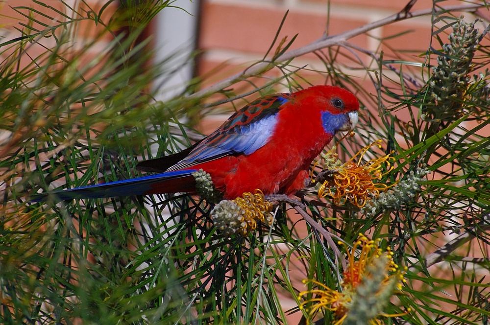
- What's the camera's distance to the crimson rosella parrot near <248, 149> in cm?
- about 71.5 centimeters
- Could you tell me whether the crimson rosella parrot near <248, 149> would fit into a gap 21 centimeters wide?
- yes
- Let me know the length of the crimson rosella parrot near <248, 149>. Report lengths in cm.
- about 33.5 centimeters
